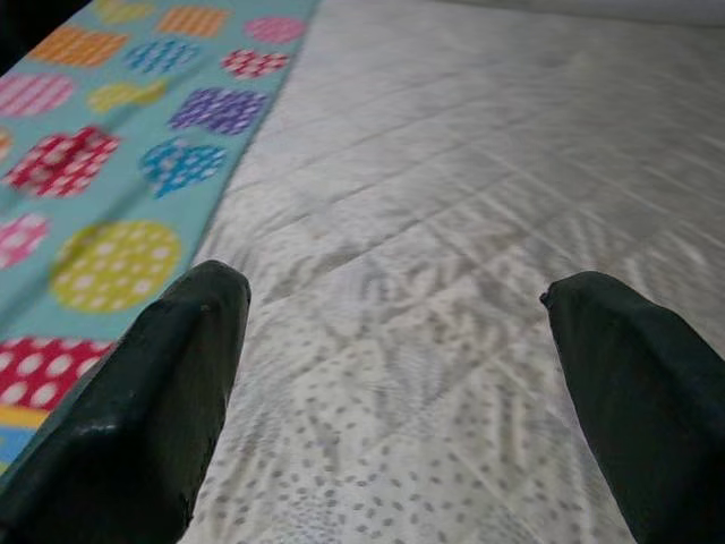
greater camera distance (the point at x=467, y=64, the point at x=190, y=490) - The point at x=467, y=64
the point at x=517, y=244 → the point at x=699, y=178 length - 0.380 metres
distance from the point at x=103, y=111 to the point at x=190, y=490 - 0.831 metres
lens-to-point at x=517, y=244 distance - 0.604 metres
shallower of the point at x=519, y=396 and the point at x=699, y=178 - The point at x=519, y=396
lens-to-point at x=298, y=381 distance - 0.457 metres
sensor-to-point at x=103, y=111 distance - 0.745 metres
